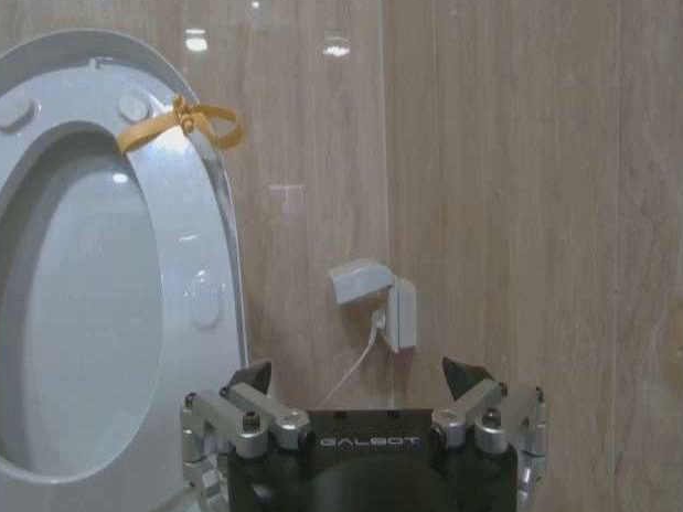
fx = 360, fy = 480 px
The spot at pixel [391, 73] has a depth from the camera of 76.8 cm.
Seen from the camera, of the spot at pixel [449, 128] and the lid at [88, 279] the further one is the spot at pixel [449, 128].
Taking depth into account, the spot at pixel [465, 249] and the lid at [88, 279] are 49.1 cm apart.
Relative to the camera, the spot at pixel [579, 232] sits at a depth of 30.2 cm.
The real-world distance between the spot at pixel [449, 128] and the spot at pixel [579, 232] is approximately 26.6 cm.
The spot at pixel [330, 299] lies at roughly 74.9 cm from the camera.
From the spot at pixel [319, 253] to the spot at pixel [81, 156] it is 41.8 cm.
